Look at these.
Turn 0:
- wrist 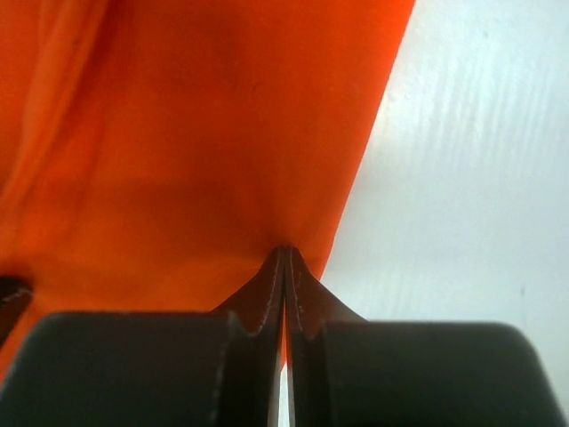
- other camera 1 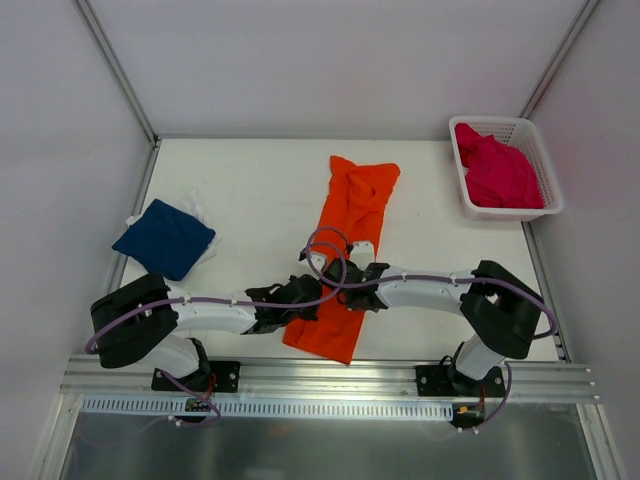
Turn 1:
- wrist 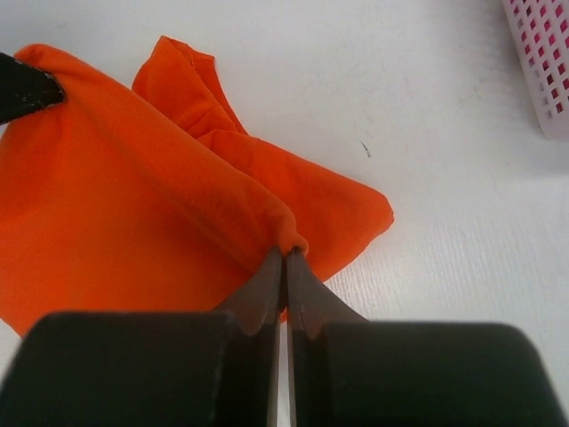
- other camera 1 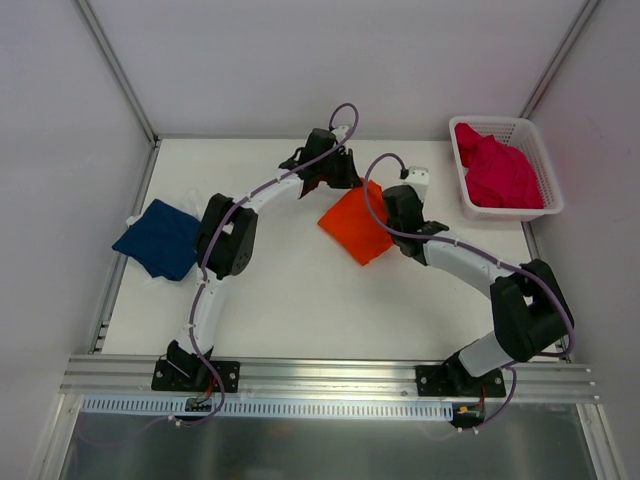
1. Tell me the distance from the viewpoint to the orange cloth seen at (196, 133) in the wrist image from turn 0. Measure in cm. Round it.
13
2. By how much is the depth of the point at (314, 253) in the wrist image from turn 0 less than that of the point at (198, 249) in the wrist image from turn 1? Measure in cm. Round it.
5
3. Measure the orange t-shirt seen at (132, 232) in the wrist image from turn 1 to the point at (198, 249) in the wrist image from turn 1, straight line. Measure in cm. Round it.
4
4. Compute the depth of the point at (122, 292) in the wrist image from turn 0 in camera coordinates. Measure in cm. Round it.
15
